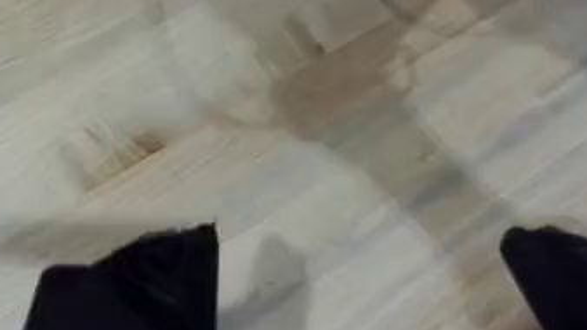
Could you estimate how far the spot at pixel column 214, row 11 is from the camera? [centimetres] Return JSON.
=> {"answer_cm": 53.6}
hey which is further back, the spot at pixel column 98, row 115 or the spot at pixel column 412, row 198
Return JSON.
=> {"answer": "spot at pixel column 412, row 198"}
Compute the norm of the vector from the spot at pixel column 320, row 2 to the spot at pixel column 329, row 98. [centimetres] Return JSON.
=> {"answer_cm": 8.6}
